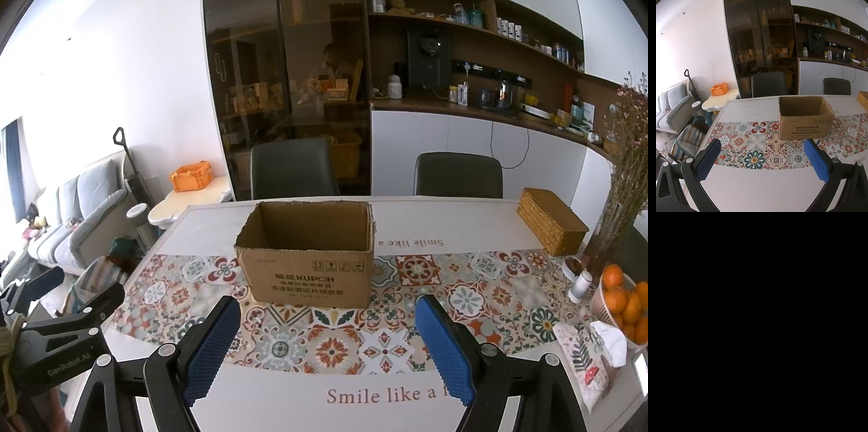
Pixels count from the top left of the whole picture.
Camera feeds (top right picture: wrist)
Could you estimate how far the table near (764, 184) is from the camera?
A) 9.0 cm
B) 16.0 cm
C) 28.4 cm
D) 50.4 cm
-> C
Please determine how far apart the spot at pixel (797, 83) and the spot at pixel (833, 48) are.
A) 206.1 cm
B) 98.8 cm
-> B
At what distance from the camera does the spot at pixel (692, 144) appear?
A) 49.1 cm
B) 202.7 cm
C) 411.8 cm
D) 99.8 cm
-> A
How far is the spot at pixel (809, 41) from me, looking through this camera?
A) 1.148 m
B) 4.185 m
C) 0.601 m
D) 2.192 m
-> A
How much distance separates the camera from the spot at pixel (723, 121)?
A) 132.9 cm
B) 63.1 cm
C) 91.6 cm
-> B
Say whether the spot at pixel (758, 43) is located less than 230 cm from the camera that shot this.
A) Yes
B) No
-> A
